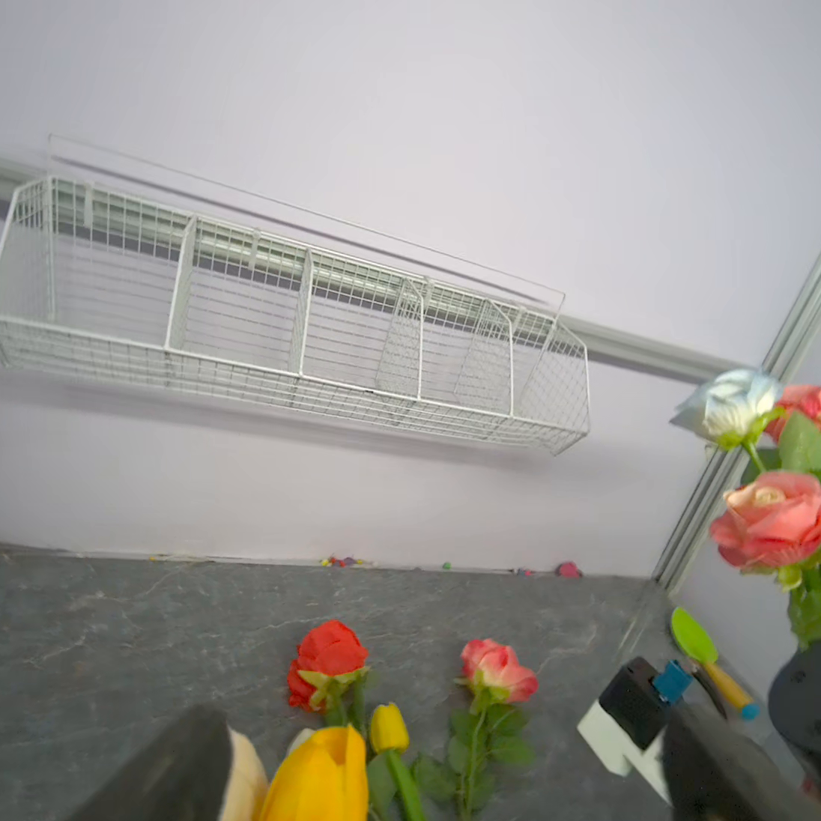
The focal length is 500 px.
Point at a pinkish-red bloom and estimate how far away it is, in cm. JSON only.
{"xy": [493, 669], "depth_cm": 58.0}
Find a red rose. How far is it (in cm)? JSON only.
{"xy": [333, 653], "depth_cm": 52.8}
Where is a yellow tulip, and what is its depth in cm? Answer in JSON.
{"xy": [388, 725], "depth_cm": 49.2}
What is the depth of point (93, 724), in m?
0.45
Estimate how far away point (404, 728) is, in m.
0.50
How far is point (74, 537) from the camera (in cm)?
62.5
